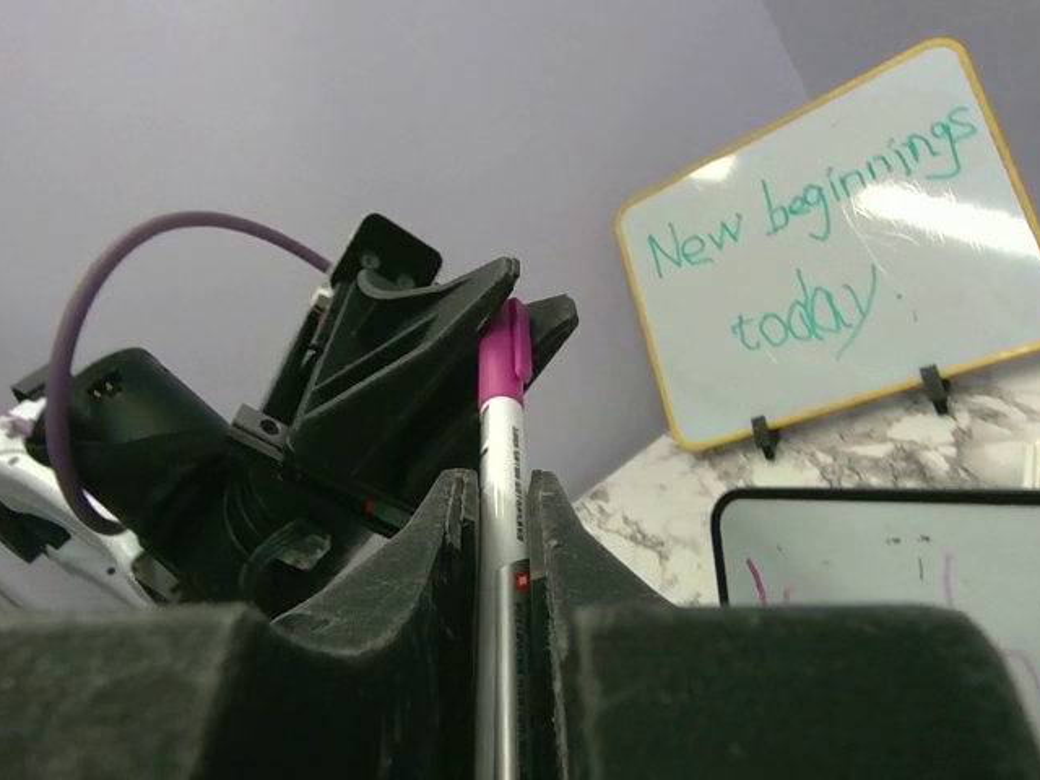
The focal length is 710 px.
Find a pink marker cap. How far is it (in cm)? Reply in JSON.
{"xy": [502, 350], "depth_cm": 17.5}
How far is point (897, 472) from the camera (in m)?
0.558
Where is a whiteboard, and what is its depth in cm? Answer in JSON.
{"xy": [837, 255], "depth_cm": 63.3}
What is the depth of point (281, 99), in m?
0.676
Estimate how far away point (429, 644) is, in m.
0.080
